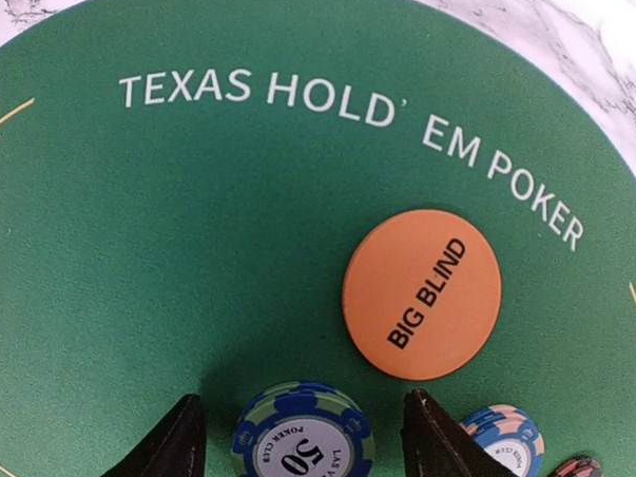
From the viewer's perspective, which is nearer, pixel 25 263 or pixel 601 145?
pixel 25 263

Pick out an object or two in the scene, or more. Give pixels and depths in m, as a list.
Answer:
- green mat [164, 253]: 0.096 m

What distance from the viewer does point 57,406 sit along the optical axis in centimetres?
9.0

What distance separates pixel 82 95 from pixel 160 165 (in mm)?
40

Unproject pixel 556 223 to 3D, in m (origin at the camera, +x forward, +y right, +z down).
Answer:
(0.108, 0.083, -0.005)

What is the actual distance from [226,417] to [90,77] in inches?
4.57

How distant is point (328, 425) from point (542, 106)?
127mm

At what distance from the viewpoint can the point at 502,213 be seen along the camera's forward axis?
106 mm

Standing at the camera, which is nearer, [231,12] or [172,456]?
[172,456]

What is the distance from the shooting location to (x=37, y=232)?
92 mm

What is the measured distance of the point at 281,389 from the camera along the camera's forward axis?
93 millimetres

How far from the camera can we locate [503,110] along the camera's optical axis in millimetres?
108

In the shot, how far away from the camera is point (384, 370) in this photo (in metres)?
0.098

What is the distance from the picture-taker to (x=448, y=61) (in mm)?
106

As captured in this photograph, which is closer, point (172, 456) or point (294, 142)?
point (172, 456)

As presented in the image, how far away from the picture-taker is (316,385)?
96 millimetres

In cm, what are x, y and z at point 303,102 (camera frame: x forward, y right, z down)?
(10.1, -0.4, -3.9)

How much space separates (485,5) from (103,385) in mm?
190
